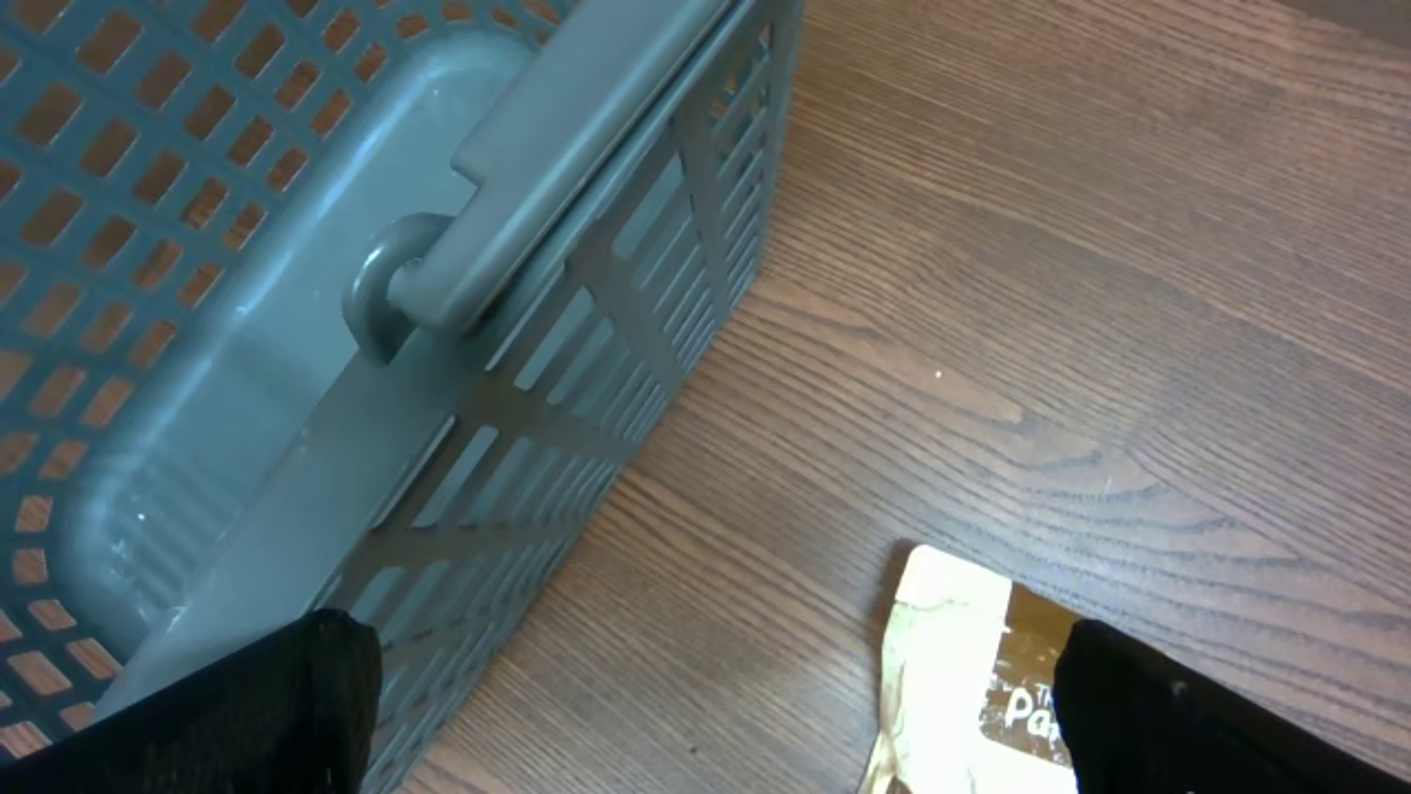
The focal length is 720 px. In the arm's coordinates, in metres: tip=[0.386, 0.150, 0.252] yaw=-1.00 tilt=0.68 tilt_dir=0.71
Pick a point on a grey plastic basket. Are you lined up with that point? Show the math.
Grey plastic basket: pixel (384, 462)
Where the gripper would land, going straight down: (764, 584)
Error right in the picture ≈ -0.041 m
Error up in the picture ≈ 0.024 m
Picture right, in the arm's axes = (cos(yaw), sin(yaw)) = (cos(-1.00), sin(-1.00)) = (0.540, -0.841)
Picture up, in the arm's axes = (-sin(yaw), cos(yaw)) = (0.841, 0.540)
Move = error right * picture right + error up * picture up = -0.041 * (0.540, -0.841) + 0.024 * (0.841, 0.540) = (-0.002, 0.047) m
Target = tip + move = (0.386, 0.150) + (-0.002, 0.047) = (0.384, 0.197) m
Length of the move = sqrt((-0.002)^2 + 0.047^2) = 0.047 m
Lined up (within 0.02 m)? 0.047 >= 0.02, so no
